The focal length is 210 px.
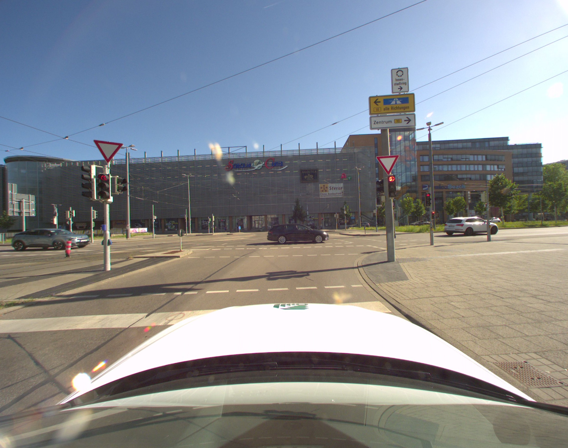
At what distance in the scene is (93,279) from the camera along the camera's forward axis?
591cm

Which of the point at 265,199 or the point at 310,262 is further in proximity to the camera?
the point at 265,199

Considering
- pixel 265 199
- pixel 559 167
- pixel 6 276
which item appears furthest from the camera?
pixel 559 167

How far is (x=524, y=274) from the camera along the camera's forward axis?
16.9 ft

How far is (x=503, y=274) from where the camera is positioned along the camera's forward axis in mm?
5284

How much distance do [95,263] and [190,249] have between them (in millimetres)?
5046

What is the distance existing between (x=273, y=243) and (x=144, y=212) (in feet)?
215

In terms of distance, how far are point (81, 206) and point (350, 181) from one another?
83.1 meters

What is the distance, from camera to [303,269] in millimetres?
7158

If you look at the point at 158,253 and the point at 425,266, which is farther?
the point at 158,253

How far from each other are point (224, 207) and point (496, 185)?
5852cm

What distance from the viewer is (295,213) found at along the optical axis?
178 feet

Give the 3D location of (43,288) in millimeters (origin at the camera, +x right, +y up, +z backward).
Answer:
(-5882, -1570, -5119)

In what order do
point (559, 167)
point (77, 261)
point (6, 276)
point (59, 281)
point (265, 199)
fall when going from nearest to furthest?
point (59, 281) → point (6, 276) → point (77, 261) → point (265, 199) → point (559, 167)

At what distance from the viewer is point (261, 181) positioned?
2492 inches

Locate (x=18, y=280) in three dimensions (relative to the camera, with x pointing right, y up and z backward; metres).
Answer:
(-7.56, -1.59, -5.97)

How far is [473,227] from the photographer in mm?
18431

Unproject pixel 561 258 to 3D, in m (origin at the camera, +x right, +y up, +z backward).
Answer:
(8.78, -1.12, -6.83)

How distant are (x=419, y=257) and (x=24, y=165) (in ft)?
350

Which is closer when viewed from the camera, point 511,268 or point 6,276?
point 511,268

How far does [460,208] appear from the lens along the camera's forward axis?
142 feet

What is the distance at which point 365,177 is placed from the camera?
63.8m

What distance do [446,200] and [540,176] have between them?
127ft
